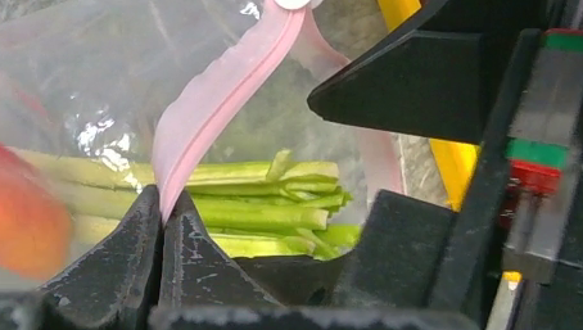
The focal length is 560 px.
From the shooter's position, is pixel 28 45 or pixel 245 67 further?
pixel 28 45

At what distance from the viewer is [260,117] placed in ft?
1.459

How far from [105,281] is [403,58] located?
0.131 metres

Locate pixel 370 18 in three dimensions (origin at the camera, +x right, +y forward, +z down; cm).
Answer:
(6.5, 48.3, -12.5)

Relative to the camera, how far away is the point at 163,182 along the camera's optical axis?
0.135 m

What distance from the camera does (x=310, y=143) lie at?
451mm

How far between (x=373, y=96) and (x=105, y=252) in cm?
13.2

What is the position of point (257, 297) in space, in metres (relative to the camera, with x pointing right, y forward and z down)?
(-0.005, 0.079, 0.018)

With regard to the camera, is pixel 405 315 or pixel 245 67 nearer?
pixel 405 315

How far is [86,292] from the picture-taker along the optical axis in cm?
7.6

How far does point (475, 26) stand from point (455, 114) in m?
0.038

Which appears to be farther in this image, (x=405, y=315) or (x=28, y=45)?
(x=28, y=45)

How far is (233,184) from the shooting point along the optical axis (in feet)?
0.889

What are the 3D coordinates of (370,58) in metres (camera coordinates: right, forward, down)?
(0.026, 0.191, -0.036)

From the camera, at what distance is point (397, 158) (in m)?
0.467

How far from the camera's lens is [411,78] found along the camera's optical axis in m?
0.190

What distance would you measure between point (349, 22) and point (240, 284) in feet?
1.381

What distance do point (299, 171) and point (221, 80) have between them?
0.400ft

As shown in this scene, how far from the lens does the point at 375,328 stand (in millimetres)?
35

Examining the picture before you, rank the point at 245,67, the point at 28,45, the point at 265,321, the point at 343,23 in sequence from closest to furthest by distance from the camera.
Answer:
the point at 265,321 → the point at 245,67 → the point at 28,45 → the point at 343,23

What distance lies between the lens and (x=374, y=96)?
20.4 centimetres

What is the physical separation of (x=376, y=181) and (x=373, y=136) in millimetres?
36

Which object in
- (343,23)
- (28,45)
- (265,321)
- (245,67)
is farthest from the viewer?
(343,23)
